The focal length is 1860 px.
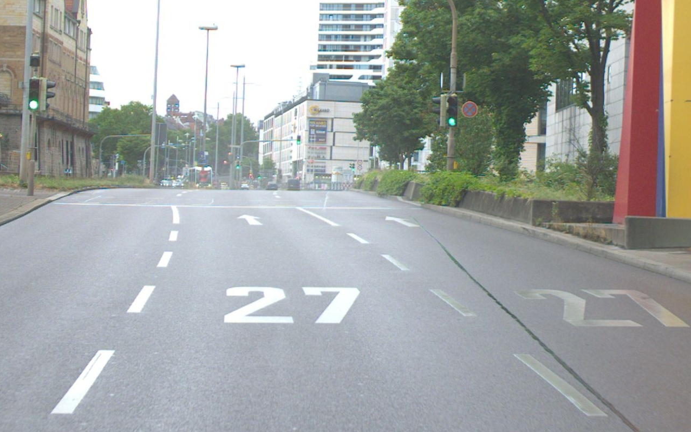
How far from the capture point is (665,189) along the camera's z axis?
3104cm

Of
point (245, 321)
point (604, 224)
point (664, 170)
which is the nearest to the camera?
point (245, 321)

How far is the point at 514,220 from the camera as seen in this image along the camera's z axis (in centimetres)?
3482

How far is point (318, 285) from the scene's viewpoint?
20048 millimetres

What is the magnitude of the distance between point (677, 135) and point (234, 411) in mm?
21445

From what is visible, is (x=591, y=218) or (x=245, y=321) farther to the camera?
(x=591, y=218)

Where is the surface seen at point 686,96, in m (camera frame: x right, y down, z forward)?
(5.02, -1.74, 27.21)

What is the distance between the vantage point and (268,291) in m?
19.3

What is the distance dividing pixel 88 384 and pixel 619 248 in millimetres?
15216

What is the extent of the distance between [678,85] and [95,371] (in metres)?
20.4

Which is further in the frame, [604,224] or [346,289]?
[604,224]

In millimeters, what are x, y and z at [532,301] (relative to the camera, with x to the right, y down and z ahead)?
(1844, 838, 18369)

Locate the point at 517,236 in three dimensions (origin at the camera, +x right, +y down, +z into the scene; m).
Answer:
(2.84, 0.34, 30.68)

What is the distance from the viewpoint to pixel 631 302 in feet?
60.7

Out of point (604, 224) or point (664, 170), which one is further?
point (664, 170)

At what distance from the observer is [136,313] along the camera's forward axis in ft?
53.3

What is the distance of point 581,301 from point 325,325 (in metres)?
3.82

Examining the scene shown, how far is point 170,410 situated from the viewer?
10771 mm

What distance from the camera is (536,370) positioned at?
1277 cm

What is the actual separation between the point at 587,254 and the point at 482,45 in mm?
30929

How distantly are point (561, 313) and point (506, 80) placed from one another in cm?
4026

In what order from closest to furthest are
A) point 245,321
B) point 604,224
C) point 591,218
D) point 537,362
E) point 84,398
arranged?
point 84,398 < point 537,362 < point 245,321 < point 604,224 < point 591,218

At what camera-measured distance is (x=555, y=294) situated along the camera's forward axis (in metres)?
19.2
